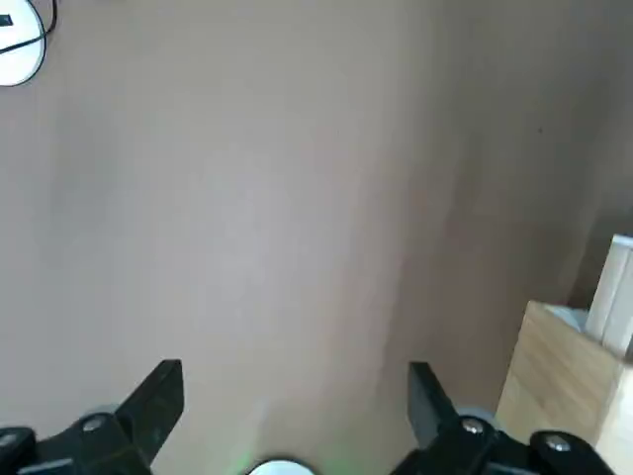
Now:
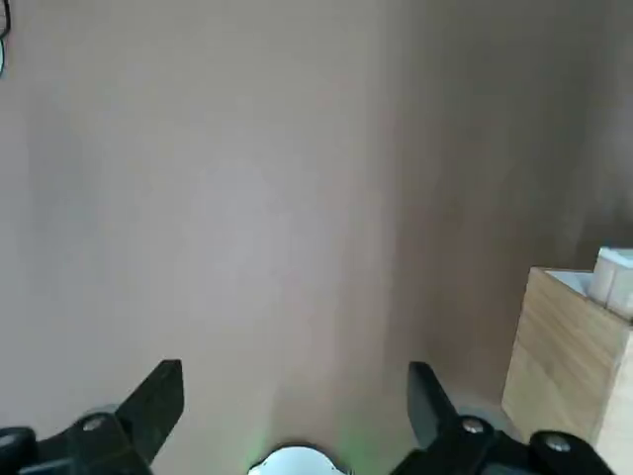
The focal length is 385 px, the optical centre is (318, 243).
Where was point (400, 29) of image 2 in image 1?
[423, 63]
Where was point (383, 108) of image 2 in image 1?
[400, 135]
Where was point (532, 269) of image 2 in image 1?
[530, 302]
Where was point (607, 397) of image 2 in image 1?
[598, 430]
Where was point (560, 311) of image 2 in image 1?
[555, 344]
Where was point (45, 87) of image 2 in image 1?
[77, 83]
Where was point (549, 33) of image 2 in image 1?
[560, 82]
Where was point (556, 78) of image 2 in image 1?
[564, 124]
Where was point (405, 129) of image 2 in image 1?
[419, 157]
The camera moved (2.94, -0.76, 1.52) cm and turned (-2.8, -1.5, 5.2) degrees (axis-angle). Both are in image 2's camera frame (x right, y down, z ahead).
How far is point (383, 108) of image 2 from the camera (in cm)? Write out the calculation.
Match in image 1: (400, 135)
Lens distortion: small
With the camera's turn undone = (400, 135) rotated by (2.8, 1.5, -5.2) degrees = (401, 106)
Disparity in x = 401 - 383 = 18 px
Pixels from centre = 401 - 318 = 83 px
Depth = (focal length * move right - pixels from centre * move ahead) / disparity = (385 * 2.94 - 83 * 1.52) / 18 = (1131.9 - 126.16) / 18 = 1005.74 / 18 = 55.9 cm
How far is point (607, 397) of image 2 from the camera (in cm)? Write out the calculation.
Match in image 1: (598, 430)
Lens distortion: small
With the camera's turn undone = (598, 430) rotated by (2.8, 1.5, -5.2) degrees = (623, 384)
Disparity in x = 623 - 607 = 16 px
Pixels from centre = 623 - 318 = 305 px
Depth = (focal length * move right - pixels from centre * move ahead) / disparity = (385 * 2.94 - 305 * 1.52) / 16 = (1131.9 - 463.6) / 16 = 668.3 / 16 = 41.8 cm
